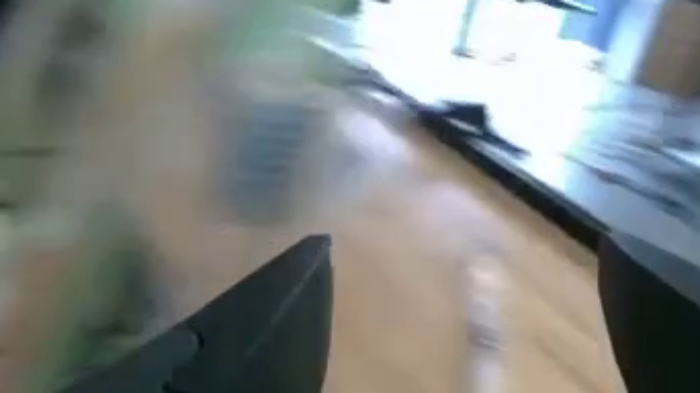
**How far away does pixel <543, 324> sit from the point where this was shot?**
16.7 inches

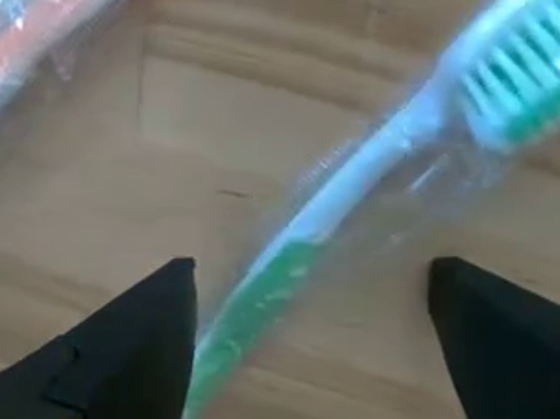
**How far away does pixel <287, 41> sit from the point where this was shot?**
3.4 inches

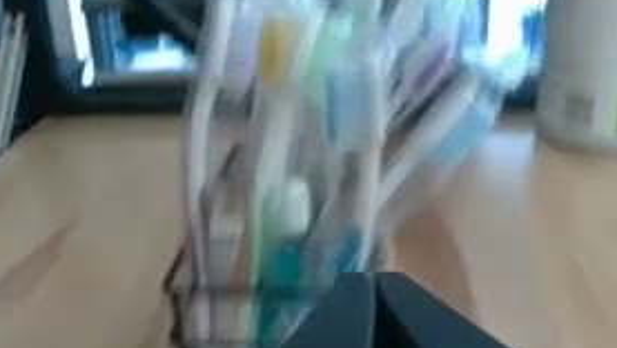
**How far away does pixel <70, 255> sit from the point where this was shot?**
19.3 inches

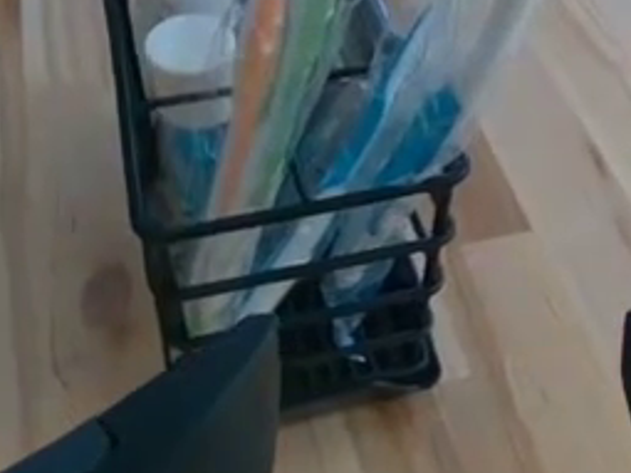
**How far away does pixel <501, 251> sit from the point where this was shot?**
11.5 inches

